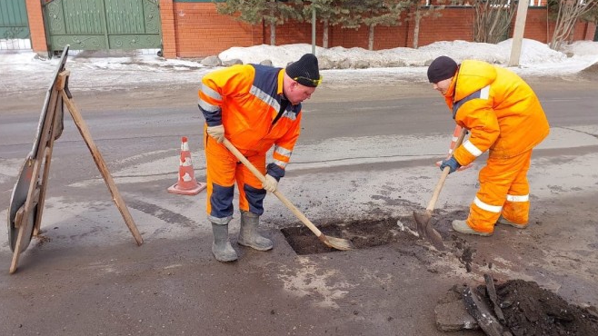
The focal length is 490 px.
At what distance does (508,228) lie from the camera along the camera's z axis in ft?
14.5

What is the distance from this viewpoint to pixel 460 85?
3.80 metres

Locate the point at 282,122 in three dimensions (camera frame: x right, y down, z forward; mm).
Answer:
(-123, -333, 3555)

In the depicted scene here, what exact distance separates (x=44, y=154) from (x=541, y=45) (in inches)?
874

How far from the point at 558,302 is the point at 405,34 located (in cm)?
1913

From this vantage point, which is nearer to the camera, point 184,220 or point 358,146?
point 184,220

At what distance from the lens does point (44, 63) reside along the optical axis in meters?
15.9

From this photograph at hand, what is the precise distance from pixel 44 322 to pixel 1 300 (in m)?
0.45

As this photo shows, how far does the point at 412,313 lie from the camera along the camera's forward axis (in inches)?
122

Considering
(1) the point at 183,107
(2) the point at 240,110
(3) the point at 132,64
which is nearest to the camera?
(2) the point at 240,110

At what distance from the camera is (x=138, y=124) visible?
8172 millimetres

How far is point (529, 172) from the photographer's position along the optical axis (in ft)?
19.6

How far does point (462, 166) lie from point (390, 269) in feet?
3.45

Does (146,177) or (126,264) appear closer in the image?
(126,264)

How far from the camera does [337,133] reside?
7.71 meters

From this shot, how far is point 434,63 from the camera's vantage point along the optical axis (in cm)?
384

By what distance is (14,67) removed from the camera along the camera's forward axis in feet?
49.0

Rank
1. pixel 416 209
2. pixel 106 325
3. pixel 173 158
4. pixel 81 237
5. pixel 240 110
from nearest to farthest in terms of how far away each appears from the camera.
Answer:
pixel 106 325 < pixel 240 110 < pixel 81 237 < pixel 416 209 < pixel 173 158

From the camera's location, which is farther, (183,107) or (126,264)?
(183,107)

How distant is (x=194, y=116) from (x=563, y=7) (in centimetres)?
1961

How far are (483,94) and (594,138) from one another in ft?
16.5

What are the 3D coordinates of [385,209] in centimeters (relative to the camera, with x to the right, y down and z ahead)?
(84, 40, 473)

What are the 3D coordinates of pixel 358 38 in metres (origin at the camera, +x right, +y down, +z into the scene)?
(2.44, -5.31, 20.26)
